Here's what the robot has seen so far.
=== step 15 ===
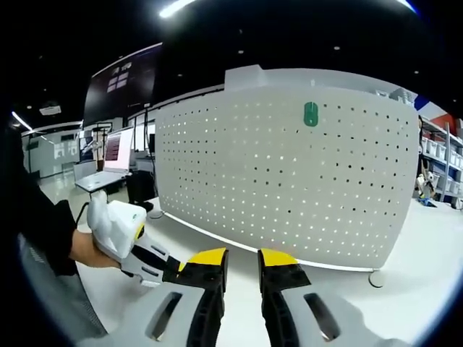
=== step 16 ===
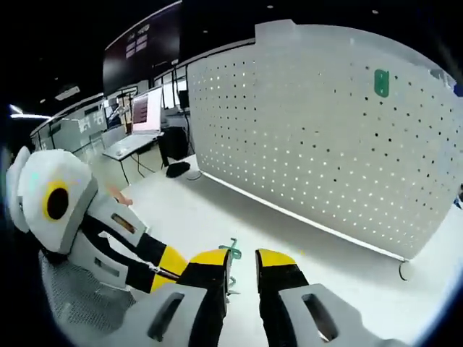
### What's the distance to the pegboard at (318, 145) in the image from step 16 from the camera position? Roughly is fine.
That's 23 centimetres.

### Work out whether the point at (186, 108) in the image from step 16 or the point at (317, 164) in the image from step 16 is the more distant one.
The point at (186, 108) in the image from step 16 is deeper.

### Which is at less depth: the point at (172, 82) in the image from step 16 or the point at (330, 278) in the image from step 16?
The point at (330, 278) in the image from step 16, it seems.

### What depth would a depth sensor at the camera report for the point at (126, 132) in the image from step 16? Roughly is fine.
The point at (126, 132) in the image from step 16 sits about 342 centimetres away.

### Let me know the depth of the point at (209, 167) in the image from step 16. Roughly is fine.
I'd say 48 centimetres.

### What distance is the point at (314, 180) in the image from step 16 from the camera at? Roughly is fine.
Looks like 27 centimetres.

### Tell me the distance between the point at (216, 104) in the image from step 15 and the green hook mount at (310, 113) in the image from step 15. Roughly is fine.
My estimate is 20 centimetres.

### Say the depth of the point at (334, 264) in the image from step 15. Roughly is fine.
Its depth is about 25 centimetres.

